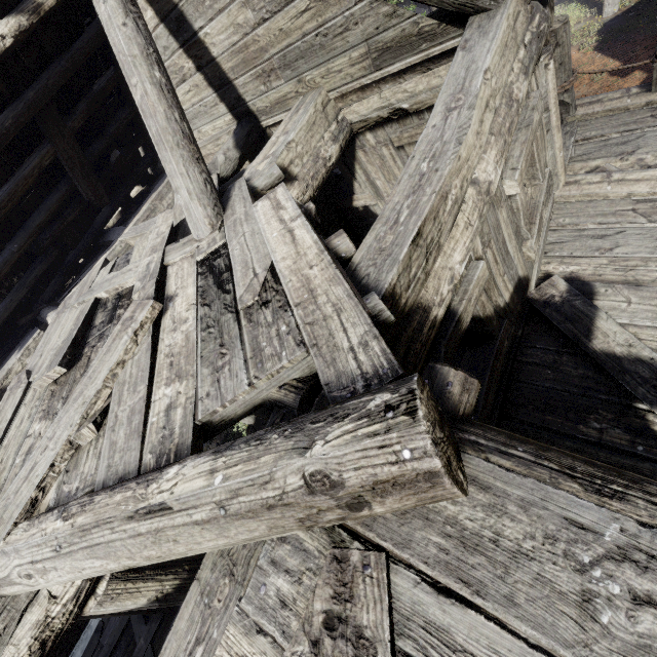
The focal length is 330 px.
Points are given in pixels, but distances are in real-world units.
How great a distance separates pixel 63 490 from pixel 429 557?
2355 mm

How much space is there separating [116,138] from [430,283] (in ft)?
25.4

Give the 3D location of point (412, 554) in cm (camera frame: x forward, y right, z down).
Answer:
(129, 33, 89)

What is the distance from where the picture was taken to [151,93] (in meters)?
3.55

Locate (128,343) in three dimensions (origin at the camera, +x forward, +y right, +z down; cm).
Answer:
(267, -163, 12)

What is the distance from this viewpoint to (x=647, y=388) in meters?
3.51

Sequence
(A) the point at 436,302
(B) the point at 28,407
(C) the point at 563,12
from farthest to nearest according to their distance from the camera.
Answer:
(C) the point at 563,12
(B) the point at 28,407
(A) the point at 436,302

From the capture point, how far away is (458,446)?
148 centimetres

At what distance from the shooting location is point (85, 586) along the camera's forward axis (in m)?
3.06

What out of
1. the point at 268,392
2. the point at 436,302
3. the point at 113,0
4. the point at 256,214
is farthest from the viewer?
the point at 113,0

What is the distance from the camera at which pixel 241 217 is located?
3.41 metres

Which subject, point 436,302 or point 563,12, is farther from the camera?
point 563,12

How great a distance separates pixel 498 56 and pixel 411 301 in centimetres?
259

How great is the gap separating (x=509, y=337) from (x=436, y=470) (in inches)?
138

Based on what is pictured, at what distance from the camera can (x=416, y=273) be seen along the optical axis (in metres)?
2.32

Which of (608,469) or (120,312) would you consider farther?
(120,312)

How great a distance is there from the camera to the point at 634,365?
12.0ft

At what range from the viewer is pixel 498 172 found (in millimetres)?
3018

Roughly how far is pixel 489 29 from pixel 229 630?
4867 mm

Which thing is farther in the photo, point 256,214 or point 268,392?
point 256,214

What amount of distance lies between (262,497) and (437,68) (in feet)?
16.5

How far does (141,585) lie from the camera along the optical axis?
3.44 meters

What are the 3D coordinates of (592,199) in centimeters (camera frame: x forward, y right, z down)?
(506, 407, -198)
